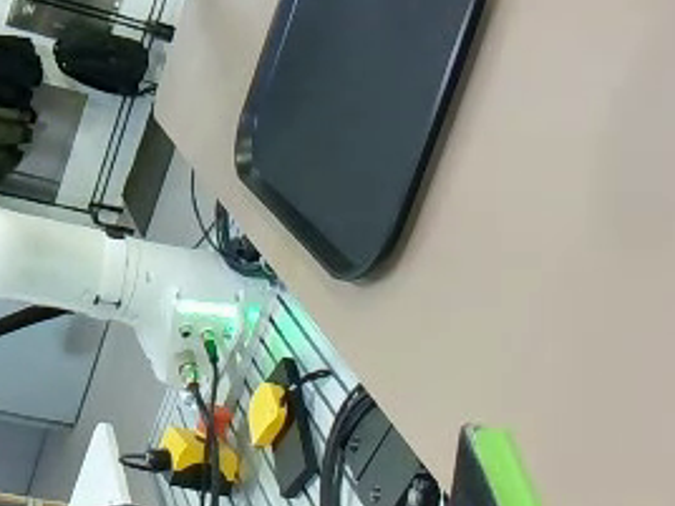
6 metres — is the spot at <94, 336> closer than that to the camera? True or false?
true
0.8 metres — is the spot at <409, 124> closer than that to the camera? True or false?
true
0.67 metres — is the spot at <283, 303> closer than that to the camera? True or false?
false
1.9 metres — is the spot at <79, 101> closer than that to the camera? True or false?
false
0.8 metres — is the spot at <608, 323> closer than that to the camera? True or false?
true
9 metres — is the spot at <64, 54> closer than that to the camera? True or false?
true
